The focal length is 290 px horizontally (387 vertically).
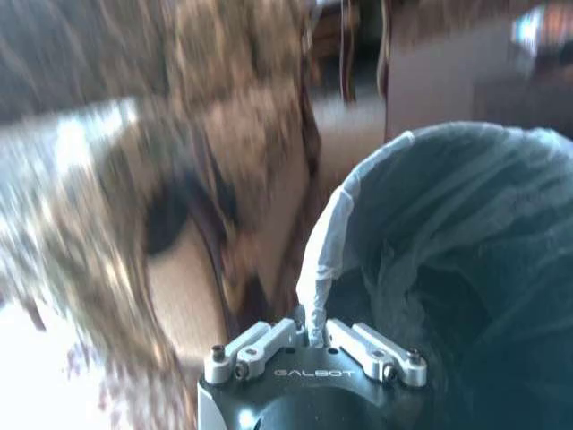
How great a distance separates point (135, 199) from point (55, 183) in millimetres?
126

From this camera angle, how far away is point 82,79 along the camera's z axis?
1024 millimetres

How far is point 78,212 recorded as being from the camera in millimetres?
476

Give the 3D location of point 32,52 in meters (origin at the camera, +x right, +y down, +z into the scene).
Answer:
(-0.826, -0.396, 0.921)

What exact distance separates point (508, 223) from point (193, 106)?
3.771 ft

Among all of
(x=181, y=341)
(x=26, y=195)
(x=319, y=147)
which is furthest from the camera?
(x=319, y=147)

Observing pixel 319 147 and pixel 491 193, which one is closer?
pixel 491 193

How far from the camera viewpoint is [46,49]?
37.39 inches

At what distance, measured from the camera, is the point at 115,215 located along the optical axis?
18.61 inches

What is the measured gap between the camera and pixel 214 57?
3.698ft

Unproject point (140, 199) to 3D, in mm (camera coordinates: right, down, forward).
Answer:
(-260, -24, 496)

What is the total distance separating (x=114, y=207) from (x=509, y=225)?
0.520m

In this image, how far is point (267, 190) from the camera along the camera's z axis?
882 mm

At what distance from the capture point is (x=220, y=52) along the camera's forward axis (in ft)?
3.673

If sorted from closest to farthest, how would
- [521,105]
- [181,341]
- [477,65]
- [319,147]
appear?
1. [521,105]
2. [477,65]
3. [181,341]
4. [319,147]

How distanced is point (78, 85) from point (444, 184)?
121.9cm

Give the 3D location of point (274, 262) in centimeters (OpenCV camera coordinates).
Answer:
(-5.9, 11.9, 102.2)

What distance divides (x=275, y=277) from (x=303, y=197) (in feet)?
1.257

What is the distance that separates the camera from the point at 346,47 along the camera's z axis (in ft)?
5.585

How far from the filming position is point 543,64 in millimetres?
490

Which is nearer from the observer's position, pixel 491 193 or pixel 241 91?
pixel 491 193

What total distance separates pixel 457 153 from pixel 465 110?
1.103 feet

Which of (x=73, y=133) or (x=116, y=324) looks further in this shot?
(x=116, y=324)
